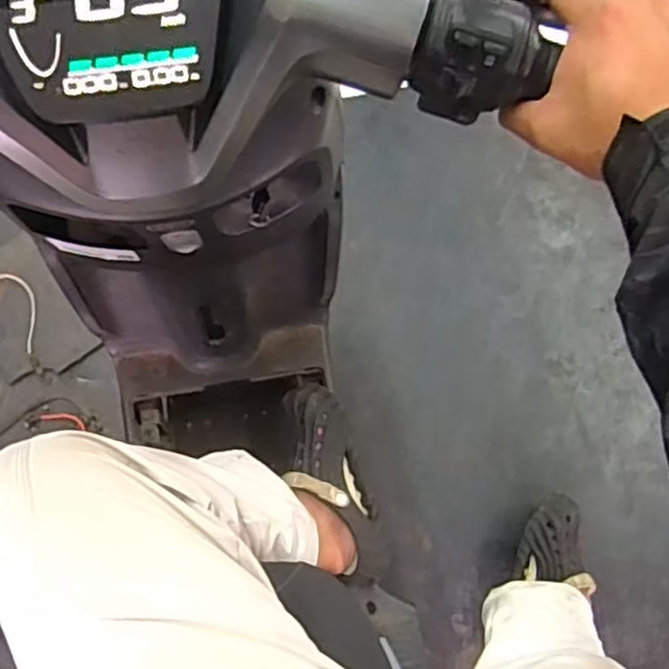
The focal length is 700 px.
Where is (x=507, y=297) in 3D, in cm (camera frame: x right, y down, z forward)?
(34.9, -6.4, 146.5)

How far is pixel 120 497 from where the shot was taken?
552 millimetres

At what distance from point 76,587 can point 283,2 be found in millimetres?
431

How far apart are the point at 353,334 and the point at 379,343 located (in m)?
0.070

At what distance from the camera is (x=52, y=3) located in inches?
16.47

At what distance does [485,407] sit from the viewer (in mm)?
1425

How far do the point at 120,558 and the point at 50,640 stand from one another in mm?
81

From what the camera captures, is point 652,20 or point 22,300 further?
point 22,300

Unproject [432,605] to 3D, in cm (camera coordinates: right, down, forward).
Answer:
(18.6, 52.0, 127.4)

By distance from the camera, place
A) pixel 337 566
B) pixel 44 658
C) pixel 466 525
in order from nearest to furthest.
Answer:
1. pixel 44 658
2. pixel 337 566
3. pixel 466 525

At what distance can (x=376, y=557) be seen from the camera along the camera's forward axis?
0.906m

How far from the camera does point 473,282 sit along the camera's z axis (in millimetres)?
1471

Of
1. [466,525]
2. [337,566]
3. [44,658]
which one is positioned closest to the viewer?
[44,658]

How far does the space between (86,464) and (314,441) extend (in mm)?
429

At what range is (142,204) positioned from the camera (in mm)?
505

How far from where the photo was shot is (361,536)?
903 mm

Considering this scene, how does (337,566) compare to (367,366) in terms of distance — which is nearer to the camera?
(337,566)

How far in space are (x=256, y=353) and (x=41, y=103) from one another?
0.690m

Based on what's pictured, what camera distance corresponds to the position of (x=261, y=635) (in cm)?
53.1

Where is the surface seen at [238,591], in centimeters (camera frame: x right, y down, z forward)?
(-8.0, 21.5, 54.9)

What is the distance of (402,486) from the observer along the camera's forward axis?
1363 mm

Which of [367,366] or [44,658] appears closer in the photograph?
[44,658]

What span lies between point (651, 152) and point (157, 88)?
27.9 centimetres
